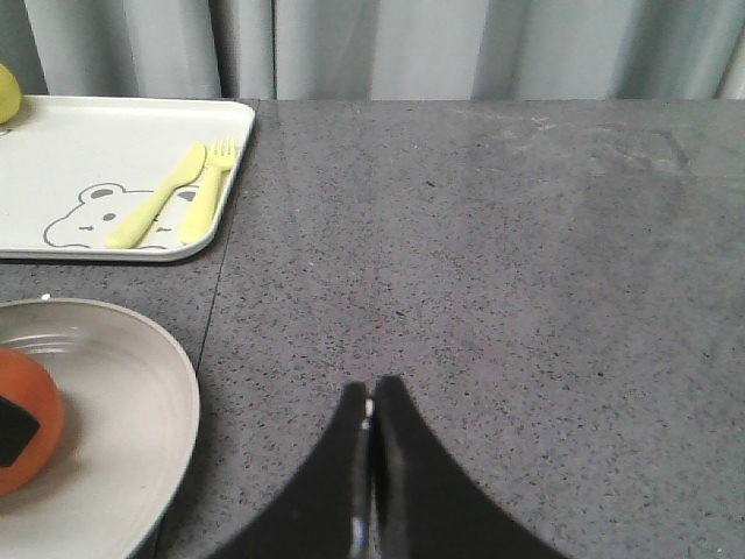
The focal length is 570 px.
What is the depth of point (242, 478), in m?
0.28
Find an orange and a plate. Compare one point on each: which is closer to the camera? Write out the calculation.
Orange: pixel (29, 395), depth ≈ 26.0 cm
Plate: pixel (125, 377), depth ≈ 32.9 cm
Comparison: 26.0 < 32.9
Answer: orange
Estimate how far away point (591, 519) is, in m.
0.27
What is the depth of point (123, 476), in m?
0.28
